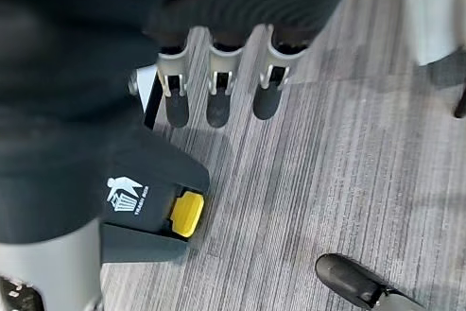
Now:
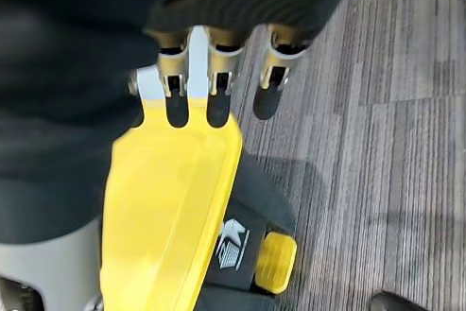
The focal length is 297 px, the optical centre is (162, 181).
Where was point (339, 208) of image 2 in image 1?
[239, 173]
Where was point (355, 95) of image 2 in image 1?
hidden
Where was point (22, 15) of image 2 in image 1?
on the gripper
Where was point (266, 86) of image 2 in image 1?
on the gripper
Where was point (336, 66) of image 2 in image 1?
[253, 51]
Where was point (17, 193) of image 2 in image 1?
on the gripper
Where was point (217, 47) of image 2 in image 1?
on the gripper
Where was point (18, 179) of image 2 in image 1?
on the gripper
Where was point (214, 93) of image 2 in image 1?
on the gripper
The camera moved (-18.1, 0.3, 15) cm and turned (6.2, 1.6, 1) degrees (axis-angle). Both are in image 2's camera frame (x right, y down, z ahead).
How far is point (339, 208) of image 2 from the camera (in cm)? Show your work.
In image 1: (239, 173)
Lens distortion: small
Corrected for the turn = (239, 173) rotated by (-6.2, -1.6, -1) degrees = (231, 204)
Disparity in x = 231 - 339 = -108 px
Pixels from centre = 231 - 162 = 69 px
Depth = (focal length × move right - pixels from centre × move ahead) / disparity = (297 × (-18.1) - 69 × 15) / (-108) = (-5375.7 - 1035) / (-108) = -6410.7 / (-108) = 59.4 cm
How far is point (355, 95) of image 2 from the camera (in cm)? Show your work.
In image 1: hidden, so can't triangulate
Depth by eye ≈ 64.0 cm
